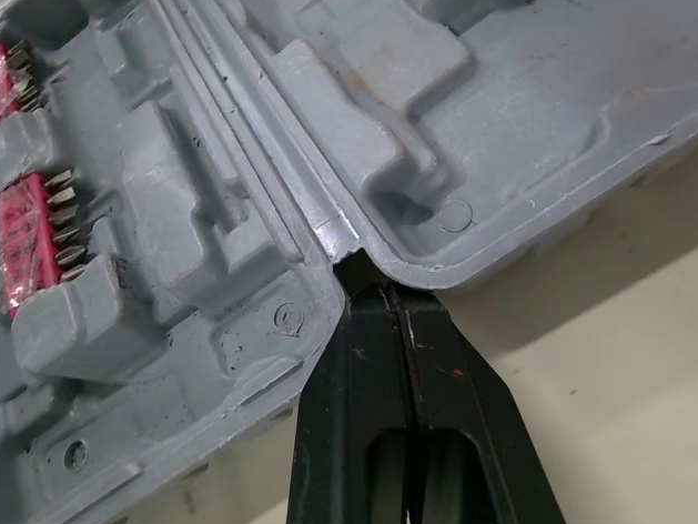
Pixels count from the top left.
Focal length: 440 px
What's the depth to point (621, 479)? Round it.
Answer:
3 in or so.
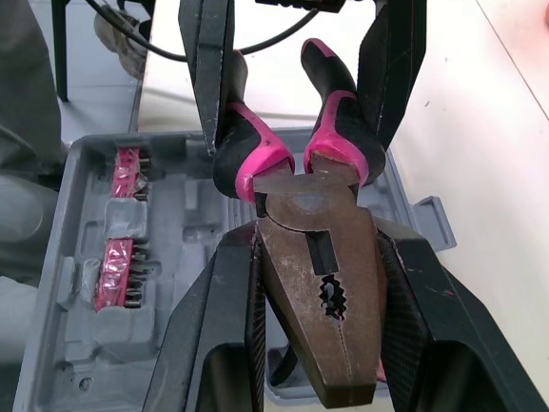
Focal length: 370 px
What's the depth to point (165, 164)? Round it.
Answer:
12 in or so.
